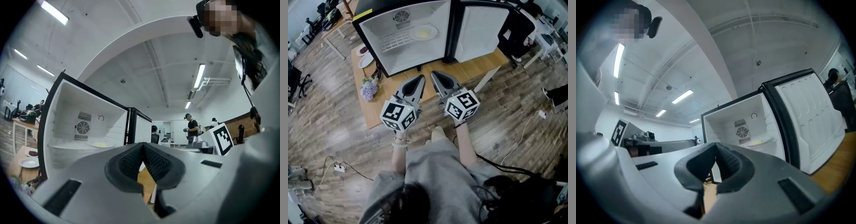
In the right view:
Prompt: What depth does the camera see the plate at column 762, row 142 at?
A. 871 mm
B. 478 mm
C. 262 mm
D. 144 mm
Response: C. 262 mm

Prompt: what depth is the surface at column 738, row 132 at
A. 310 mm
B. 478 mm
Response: B. 478 mm

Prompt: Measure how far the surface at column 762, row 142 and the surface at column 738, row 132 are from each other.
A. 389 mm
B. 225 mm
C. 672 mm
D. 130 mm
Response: B. 225 mm

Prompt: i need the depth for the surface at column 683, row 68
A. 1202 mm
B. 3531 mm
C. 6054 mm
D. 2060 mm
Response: D. 2060 mm

